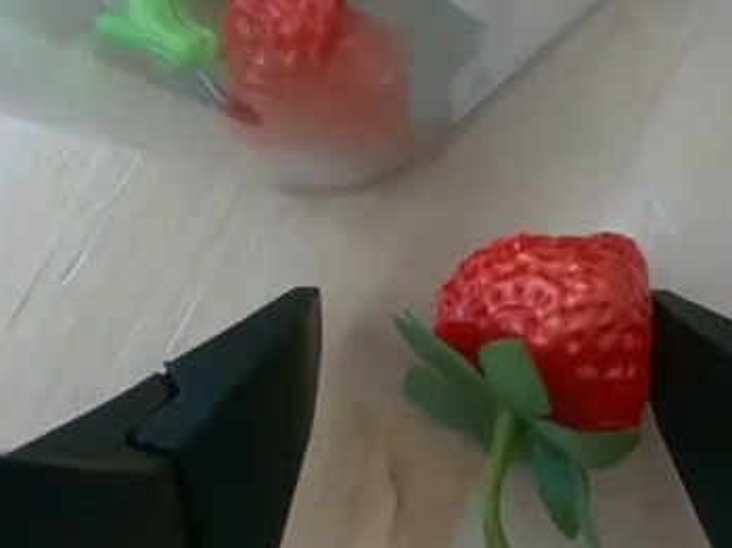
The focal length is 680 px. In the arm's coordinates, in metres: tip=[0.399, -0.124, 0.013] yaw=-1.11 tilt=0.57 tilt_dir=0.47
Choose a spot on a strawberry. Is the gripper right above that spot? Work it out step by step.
Strawberry: pixel (551, 329)
Spot straight below the gripper: (482, 316)
Error right in the image ≈ 0.007 m
Error up in the image ≈ -0.002 m
Image right, in the arm's axes = (cos(yaw), sin(yaw)) = (cos(-1.11), sin(-1.11)) = (0.445, -0.896)
Image up, in the arm's axes = (-sin(yaw), cos(yaw)) = (0.896, 0.445)
Move = error right × image right + error up × image up = 0.007 × (0.445, -0.896) + (-0.002) × (0.896, 0.445) = (0.001, -0.007) m
New position = tip + move = (0.399, -0.124) + (0.001, -0.007) = (0.400, -0.131) m
Distance to move = √(0.001² + (-0.007)²) = 0.007 m
Lined up (within 0.02 m)? 0.007 < 0.02, so yes
